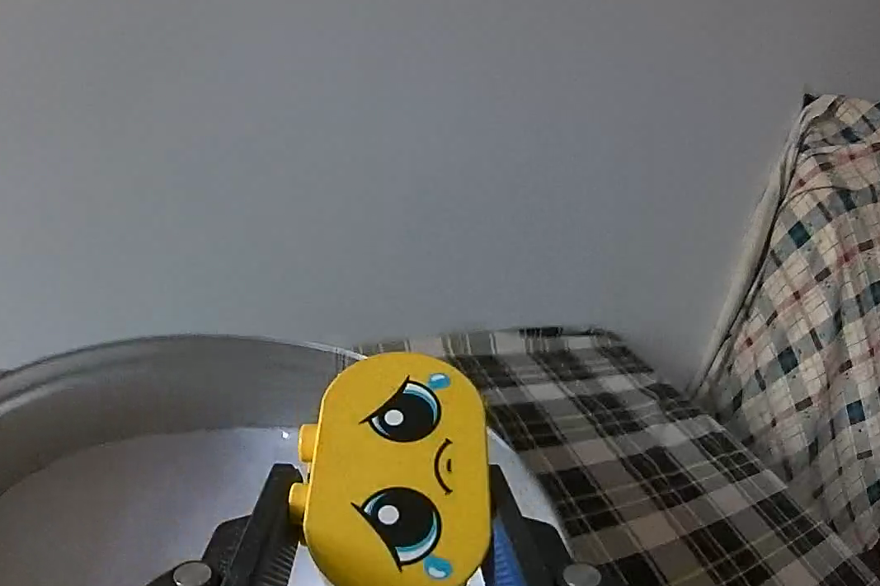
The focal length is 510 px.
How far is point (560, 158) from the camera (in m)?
0.354
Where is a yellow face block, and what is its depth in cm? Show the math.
Pixel: (392, 507)
Edges: (291, 496), (488, 487)
Size in the image = sqrt((488 - 291)^2 + (496 - 487)^2) = 197 px
True size: about 4.1 cm
Depth = focal length * true size / size in the image = 510 * 4.1 / 197 = 10.6 cm
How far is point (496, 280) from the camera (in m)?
0.391
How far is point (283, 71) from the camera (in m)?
0.285
